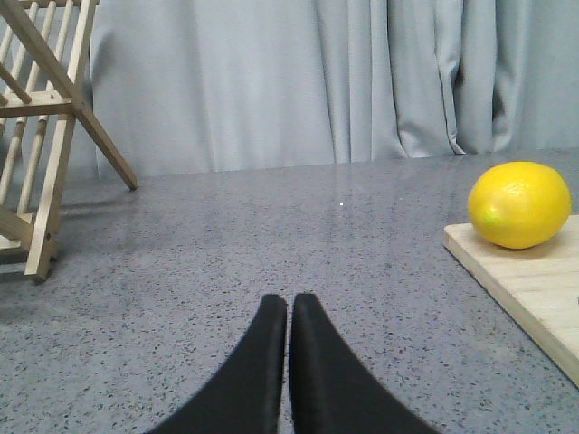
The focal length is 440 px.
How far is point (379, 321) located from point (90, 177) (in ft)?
1.84

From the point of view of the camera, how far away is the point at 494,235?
328 mm

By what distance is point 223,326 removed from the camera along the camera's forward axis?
30.4 centimetres

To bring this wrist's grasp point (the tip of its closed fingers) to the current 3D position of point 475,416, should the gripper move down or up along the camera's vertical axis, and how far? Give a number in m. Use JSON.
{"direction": "down", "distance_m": 0.073}

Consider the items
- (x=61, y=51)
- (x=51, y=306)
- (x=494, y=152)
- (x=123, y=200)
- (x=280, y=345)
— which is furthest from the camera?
(x=494, y=152)

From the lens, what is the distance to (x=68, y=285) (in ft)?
1.24

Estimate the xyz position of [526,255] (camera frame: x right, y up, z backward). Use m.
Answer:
(0.176, -0.042, -0.335)

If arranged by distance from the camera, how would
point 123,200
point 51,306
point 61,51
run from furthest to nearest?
point 123,200, point 61,51, point 51,306

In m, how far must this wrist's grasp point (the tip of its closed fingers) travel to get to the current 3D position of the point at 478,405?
0.16

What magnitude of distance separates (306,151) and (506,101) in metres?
0.31

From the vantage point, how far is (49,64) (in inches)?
16.00

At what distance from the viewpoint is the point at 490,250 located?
0.35 m

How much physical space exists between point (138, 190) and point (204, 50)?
0.22 meters

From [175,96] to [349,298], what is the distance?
462 mm

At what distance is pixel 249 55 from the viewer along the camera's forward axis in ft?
2.14

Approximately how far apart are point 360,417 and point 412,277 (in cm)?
29.9

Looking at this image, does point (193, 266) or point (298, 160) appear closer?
point (193, 266)

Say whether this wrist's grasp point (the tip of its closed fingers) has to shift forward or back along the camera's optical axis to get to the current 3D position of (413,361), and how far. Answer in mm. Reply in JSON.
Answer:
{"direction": "forward", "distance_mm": 143}

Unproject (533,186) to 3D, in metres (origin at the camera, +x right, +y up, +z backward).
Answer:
(0.172, 0.008, -0.318)

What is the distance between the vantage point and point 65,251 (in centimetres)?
44.4

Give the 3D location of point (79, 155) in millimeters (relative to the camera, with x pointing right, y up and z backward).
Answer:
(-322, 65, -687)

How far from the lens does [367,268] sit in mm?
370

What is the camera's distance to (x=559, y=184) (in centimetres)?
32.6

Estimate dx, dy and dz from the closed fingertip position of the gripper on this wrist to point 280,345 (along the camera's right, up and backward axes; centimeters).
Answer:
(-0.1, 0.4, 2.8)

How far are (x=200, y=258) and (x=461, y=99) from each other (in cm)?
48.7

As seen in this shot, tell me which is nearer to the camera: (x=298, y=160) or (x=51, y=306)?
(x=51, y=306)

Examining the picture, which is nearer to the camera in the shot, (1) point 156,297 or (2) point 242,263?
(1) point 156,297
